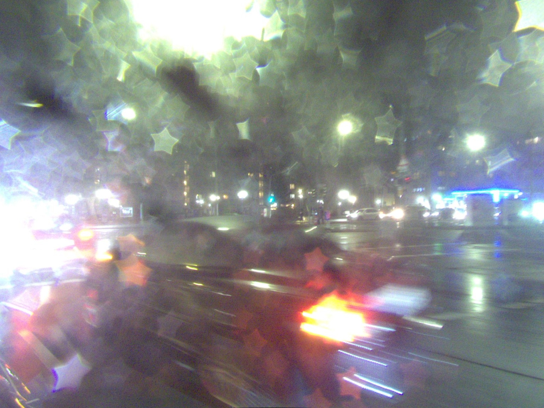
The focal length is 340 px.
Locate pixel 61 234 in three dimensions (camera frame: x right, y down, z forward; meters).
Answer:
(-4.72, 0.66, 7.64)

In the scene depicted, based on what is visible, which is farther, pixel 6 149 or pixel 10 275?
pixel 6 149

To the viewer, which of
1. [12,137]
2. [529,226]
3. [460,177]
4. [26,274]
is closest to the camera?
[26,274]

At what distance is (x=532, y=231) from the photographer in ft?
61.1

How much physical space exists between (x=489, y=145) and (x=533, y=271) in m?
84.5

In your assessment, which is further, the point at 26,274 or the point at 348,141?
the point at 348,141

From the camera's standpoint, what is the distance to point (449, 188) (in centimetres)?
7315

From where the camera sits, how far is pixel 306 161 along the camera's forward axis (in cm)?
7493

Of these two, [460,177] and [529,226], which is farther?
[460,177]

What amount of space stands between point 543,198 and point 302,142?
5808cm

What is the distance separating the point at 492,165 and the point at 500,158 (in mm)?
3249

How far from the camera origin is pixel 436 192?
234 feet

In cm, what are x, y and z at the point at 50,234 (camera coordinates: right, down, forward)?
(-487, 66, 751)

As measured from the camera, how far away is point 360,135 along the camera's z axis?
52471mm

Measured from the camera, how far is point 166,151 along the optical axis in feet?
129

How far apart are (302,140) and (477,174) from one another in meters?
40.5

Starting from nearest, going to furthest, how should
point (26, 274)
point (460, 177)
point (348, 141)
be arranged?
point (26, 274) < point (348, 141) < point (460, 177)

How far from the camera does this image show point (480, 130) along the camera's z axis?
7679 centimetres

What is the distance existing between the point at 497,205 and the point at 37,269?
2426cm

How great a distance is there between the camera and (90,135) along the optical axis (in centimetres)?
4494

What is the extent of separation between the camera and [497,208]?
2175 cm

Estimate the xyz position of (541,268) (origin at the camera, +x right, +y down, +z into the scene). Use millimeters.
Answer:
(6508, 1501, 8147)

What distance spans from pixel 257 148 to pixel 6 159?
4830 cm
